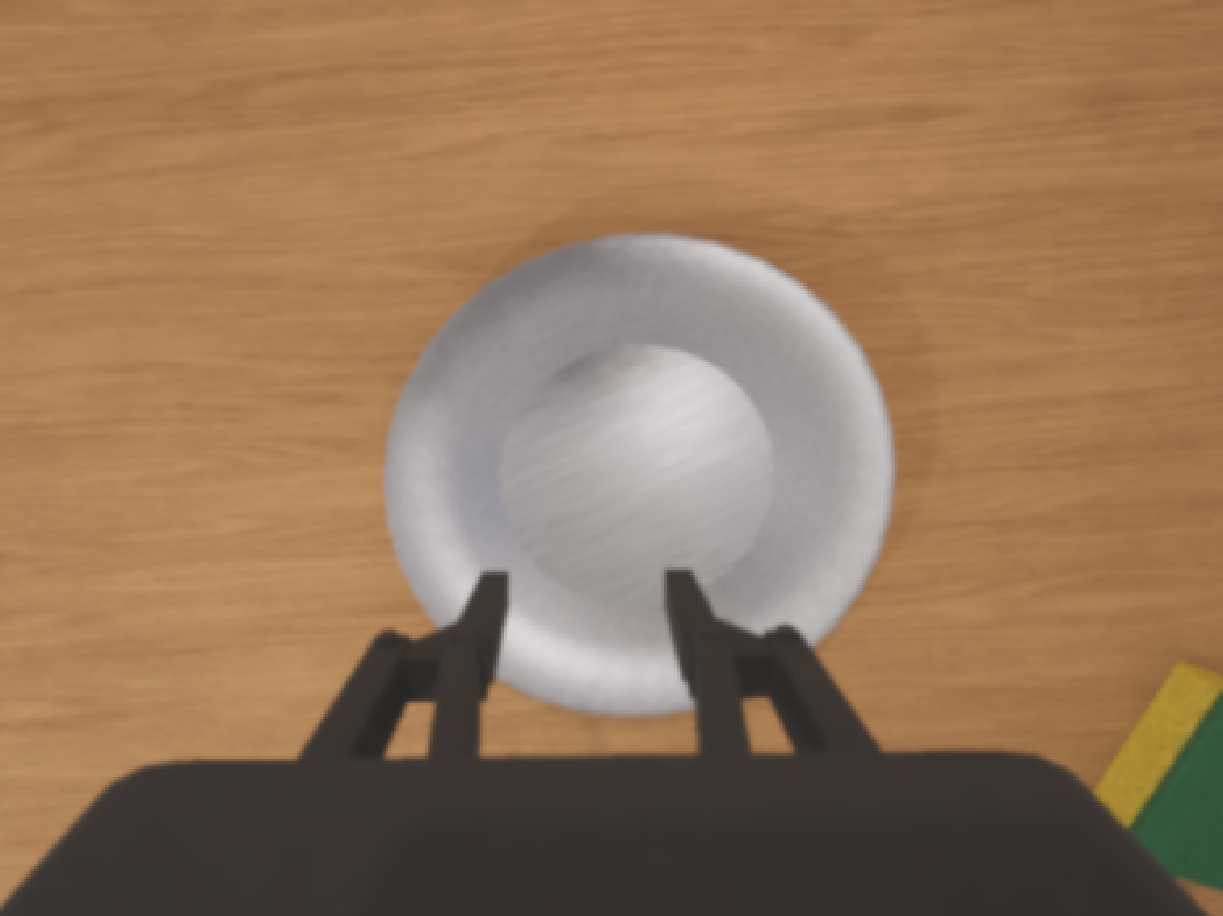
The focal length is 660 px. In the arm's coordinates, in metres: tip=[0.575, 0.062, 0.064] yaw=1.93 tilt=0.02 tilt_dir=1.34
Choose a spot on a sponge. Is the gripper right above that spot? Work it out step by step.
Sponge: at (1211, 775)
Where the gripper would land: (580, 449)
Offset right in the picture ≈ 0.274 m
Offset up in the picture ≈ -0.149 m
Picture right, in the arm's axes = (cos(yaw), sin(yaw)) = (cos(1.93), sin(1.93)) = (-0.352, 0.936)
Picture up, in the arm's axes = (-sin(yaw), cos(yaw)) = (-0.936, -0.352)
Move = offset right × picture right + offset up × picture up = 0.274 × (-0.352, 0.936) + (-0.149) × (-0.936, -0.352) = (0.043, 0.309) m
Target = tip + move = (0.575, 0.062) + (0.043, 0.309) = (0.618, 0.371) m
Distance to move = √(0.043² + 0.309²) = 0.312 m
Lined up (within 0.02 m)? 0.312 ≥ 0.02, so no
